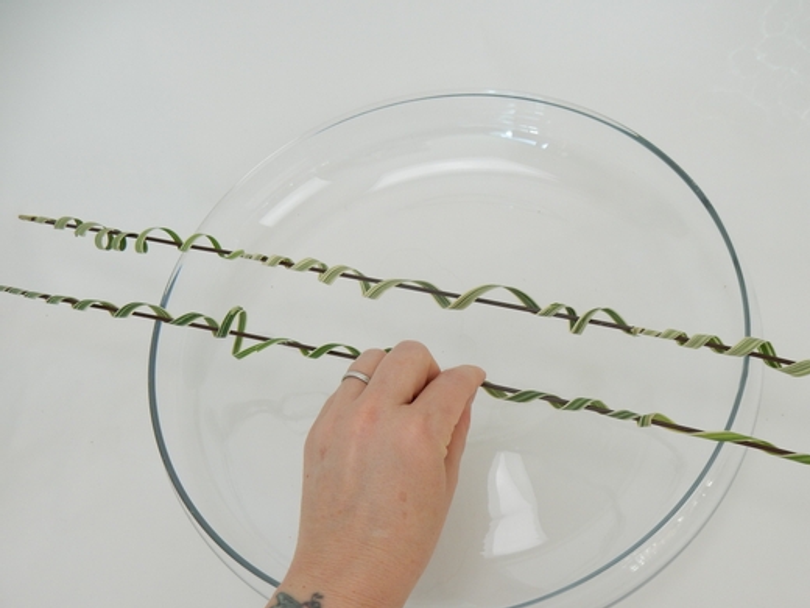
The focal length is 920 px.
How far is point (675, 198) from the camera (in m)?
0.52
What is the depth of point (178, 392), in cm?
54.0
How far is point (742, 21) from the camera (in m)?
0.56
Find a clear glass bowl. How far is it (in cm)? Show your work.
Pixel: (458, 239)
Endpoints: (164, 300), (757, 388)
Apparent size = √((757 − 164)² + (388 − 300)²) = 599 px
Actual size ≈ 34.4 cm
Depth = focal length × actual size ÷ apparent size = 920 × 34.4 ÷ 599 = 52.8 cm
